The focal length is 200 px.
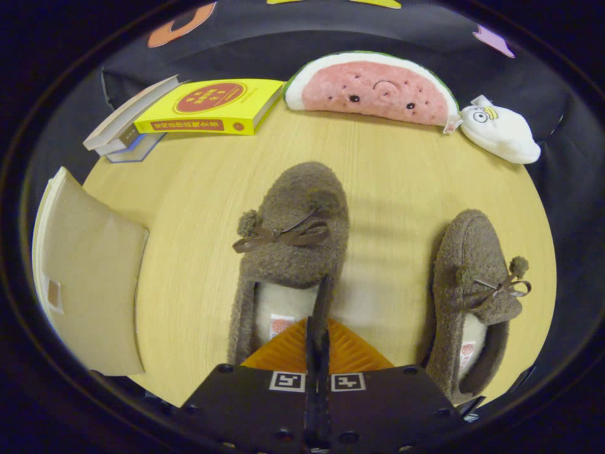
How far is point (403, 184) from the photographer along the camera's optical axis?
234mm

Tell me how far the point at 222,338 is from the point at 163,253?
133mm

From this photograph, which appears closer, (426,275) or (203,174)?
(426,275)

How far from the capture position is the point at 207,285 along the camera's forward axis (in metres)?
0.19

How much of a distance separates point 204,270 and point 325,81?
33.4 centimetres

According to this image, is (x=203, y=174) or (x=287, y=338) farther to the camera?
(x=203, y=174)

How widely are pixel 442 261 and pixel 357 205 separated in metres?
0.12

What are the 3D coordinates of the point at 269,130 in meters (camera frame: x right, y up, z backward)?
(-0.058, 0.177, -0.292)

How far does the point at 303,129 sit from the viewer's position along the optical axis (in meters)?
0.29

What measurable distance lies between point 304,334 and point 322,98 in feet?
1.12

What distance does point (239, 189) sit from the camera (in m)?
0.24

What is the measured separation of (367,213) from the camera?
21.7cm

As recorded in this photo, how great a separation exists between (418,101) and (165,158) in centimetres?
44.3

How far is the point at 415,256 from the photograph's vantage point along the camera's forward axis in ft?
0.62

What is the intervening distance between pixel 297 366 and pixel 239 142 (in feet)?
1.06

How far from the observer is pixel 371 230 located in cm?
20.7

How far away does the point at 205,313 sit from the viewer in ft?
0.58

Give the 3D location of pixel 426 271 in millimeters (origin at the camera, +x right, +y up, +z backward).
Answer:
(130, -54, -182)

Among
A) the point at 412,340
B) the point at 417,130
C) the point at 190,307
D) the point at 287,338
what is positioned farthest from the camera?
the point at 417,130

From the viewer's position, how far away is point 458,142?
28.0 centimetres

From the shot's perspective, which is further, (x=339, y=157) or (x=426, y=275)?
(x=339, y=157)

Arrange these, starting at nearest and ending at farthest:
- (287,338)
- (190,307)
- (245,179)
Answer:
(287,338)
(190,307)
(245,179)

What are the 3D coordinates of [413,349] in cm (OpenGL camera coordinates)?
(10.7, -14.1, -14.4)
